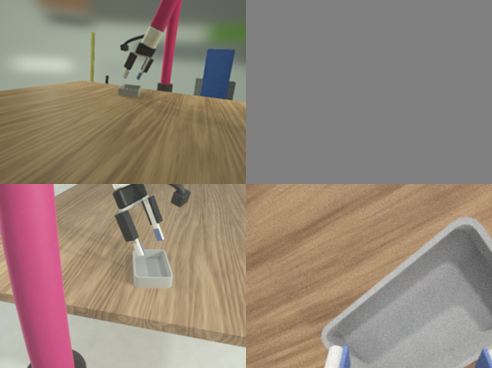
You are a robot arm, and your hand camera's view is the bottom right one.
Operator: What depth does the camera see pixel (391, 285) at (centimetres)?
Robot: 17.9cm
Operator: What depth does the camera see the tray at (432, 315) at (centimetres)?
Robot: 17.3cm
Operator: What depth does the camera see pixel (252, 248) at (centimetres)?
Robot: 20.4cm
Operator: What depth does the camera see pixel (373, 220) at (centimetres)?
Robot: 18.1cm
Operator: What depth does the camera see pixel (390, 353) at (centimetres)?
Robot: 18.3cm
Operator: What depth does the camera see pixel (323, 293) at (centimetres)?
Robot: 19.5cm
